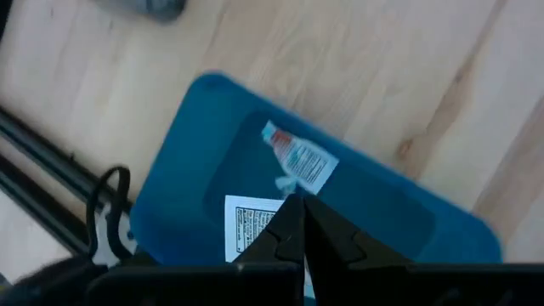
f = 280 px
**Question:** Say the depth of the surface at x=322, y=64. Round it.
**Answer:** The depth of the surface at x=322, y=64 is 0.21 m.

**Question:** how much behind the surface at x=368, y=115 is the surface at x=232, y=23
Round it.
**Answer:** The surface at x=232, y=23 sits deeper in the scene than the surface at x=368, y=115, by 0.04 m.

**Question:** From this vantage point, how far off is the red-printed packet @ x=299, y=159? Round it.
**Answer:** The depth of the red-printed packet @ x=299, y=159 is 0.21 m.

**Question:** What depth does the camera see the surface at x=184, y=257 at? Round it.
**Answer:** The distance between the lens and the surface at x=184, y=257 is 0.21 m.

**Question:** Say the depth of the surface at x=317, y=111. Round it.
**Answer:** The surface at x=317, y=111 is at a depth of 0.21 m.

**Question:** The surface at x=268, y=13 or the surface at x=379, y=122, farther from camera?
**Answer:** Looking at the surface at x=268, y=13 and the surface at x=379, y=122, the one further back is the surface at x=268, y=13.

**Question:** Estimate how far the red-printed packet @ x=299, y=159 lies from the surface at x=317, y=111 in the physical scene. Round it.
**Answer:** The distance separating the surface at x=317, y=111 and the red-printed packet @ x=299, y=159 is roughly 0.04 m.

